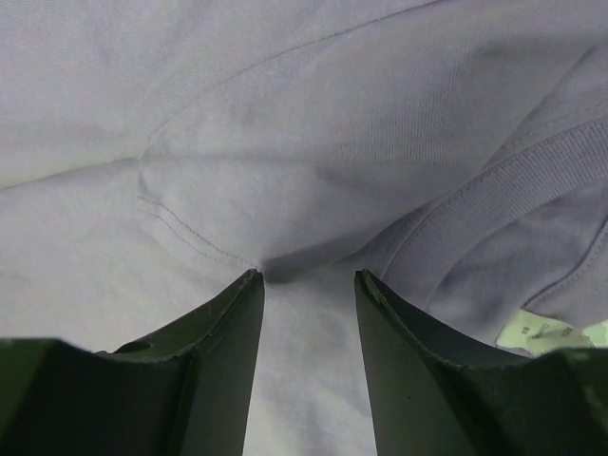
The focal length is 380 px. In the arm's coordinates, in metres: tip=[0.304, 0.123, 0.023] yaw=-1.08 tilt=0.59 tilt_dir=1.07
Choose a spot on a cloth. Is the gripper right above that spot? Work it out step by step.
Cloth: pixel (191, 144)
Going straight down, the gripper lands at: (316, 267)
Offset right in the picture ≈ -0.055 m
Offset up in the picture ≈ 0.048 m
Picture right, in the arm's axes = (cos(yaw), sin(yaw)) = (cos(-1.08), sin(-1.08)) = (0.471, -0.882)
Picture up, in the arm's axes = (-sin(yaw), cos(yaw)) = (0.882, 0.471)
Move = offset right × picture right + offset up × picture up = -0.055 × (0.471, -0.882) + 0.048 × (0.882, 0.471) = (0.016, 0.071) m
Target = tip + move = (0.304, 0.123) + (0.016, 0.071) = (0.320, 0.194) m
Length of the move = √(0.016² + 0.071²) = 0.073 m
Lined up (within 0.02 m)? 0.073 ≥ 0.02, so no
